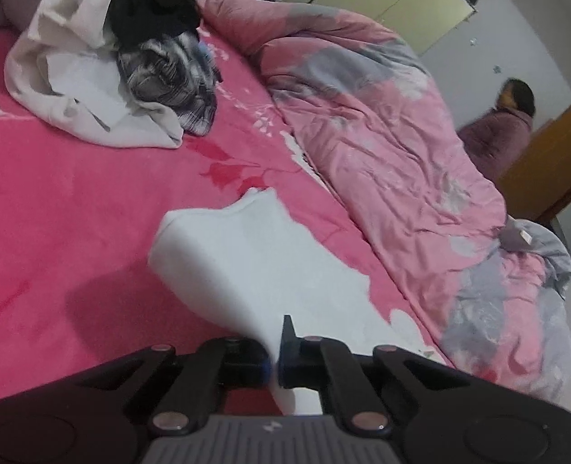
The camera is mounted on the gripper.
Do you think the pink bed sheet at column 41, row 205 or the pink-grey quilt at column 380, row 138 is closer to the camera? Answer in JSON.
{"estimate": "pink bed sheet"}
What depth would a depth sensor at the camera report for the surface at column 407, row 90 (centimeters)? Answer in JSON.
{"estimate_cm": 74.8}
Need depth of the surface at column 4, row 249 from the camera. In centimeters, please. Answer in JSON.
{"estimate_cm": 12.4}
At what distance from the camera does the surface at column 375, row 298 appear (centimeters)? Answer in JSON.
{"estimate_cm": 46.3}
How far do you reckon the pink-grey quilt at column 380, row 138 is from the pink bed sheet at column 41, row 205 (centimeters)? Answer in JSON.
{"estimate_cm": 70.6}
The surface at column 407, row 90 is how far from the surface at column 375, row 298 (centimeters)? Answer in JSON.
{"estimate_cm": 55.6}
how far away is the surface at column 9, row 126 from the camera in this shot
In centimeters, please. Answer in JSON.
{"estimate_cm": 16.3}
